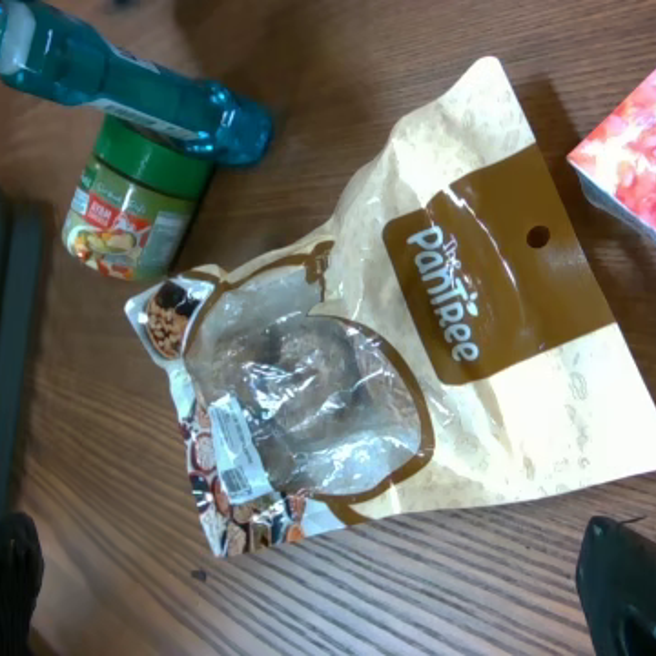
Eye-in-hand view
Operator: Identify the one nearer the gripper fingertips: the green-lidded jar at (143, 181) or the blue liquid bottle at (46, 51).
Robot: the blue liquid bottle
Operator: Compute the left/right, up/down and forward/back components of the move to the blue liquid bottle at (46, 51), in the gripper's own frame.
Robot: left 10.9 cm / up 7.4 cm / forward 19.2 cm
